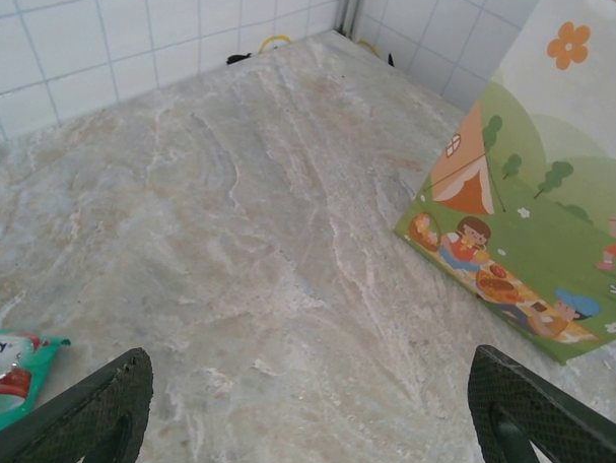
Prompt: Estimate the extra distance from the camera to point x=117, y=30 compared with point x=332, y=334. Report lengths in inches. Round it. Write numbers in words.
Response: Five inches.

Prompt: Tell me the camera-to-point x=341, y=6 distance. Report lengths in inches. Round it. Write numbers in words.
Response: Twenty-nine inches.

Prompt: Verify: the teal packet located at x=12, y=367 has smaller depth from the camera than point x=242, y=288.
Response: Yes.

